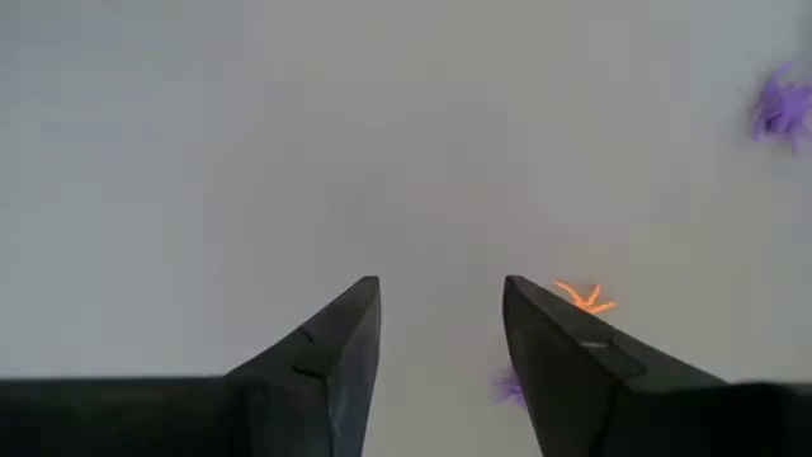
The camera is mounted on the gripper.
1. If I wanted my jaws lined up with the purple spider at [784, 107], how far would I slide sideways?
Right: 5.3 inches
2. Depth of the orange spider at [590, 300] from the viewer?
6.5 inches
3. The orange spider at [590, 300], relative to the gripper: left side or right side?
Right
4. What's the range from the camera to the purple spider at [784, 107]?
6.2 inches
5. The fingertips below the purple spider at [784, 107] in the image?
Yes
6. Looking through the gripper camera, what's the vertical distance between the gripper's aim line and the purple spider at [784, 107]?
Up: 1.7 inches
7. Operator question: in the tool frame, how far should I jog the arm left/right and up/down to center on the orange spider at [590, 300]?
Right: 2.5 inches and down: 1.1 inches
